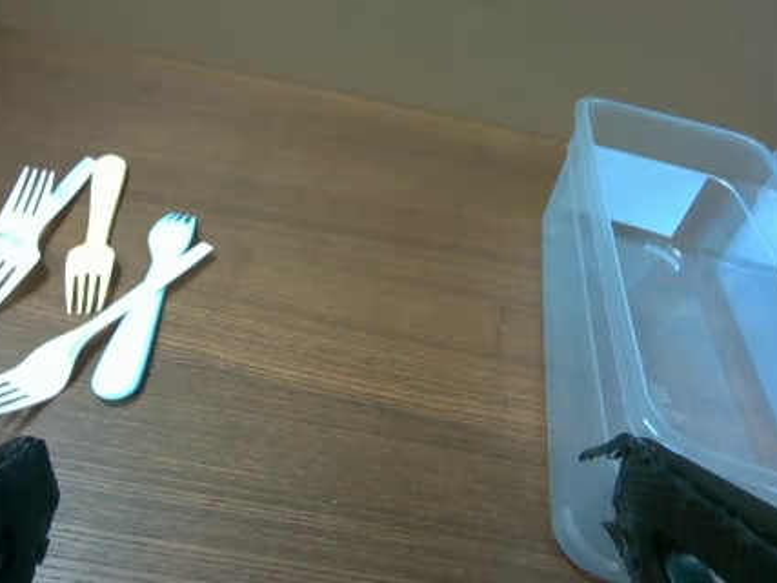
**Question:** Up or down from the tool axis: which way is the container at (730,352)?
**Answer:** down

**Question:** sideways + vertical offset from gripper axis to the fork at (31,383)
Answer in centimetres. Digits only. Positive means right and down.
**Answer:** (-14.5, 10.5)

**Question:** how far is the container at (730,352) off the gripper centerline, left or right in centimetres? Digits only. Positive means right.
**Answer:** 25.5

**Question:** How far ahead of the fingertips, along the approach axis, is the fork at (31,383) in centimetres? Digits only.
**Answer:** 15.3

